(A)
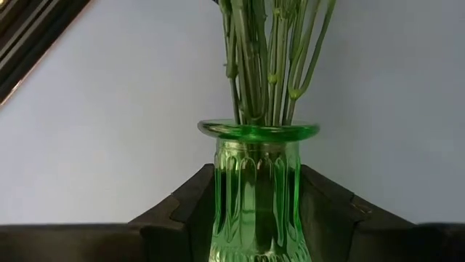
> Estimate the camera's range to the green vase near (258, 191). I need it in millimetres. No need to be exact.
86 mm
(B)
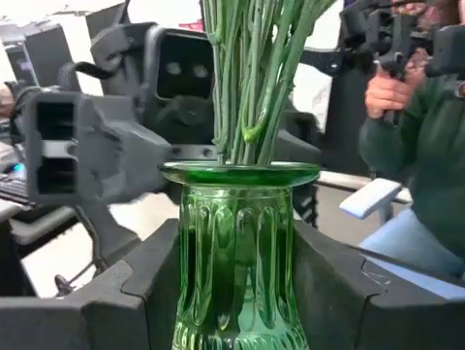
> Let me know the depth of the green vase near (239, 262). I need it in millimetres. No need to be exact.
88 mm
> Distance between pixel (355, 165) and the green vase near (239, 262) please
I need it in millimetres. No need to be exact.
2586 mm
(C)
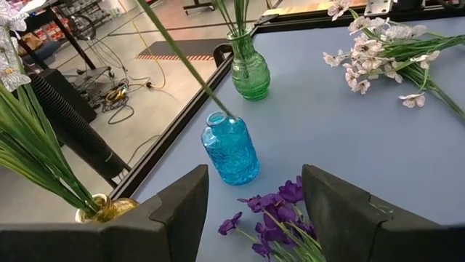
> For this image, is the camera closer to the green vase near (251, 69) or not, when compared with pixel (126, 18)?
Yes
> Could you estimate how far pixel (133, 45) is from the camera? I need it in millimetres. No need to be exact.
3800 mm
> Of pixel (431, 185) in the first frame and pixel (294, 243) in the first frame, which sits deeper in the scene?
Pixel (431, 185) in the first frame
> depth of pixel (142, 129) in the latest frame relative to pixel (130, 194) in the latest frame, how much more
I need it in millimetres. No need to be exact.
1673 mm
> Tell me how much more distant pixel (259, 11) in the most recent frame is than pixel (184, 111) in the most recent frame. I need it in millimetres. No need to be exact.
2665 mm
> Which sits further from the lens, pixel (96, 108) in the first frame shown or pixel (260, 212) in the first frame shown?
Pixel (96, 108) in the first frame shown
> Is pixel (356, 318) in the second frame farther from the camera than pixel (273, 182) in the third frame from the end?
No
